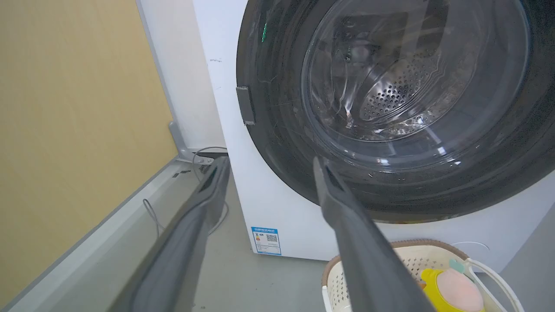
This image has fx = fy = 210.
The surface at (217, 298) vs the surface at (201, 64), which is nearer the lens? The surface at (217, 298)
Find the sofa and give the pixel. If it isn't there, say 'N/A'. N/A
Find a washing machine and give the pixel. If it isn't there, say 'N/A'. (294, 225)
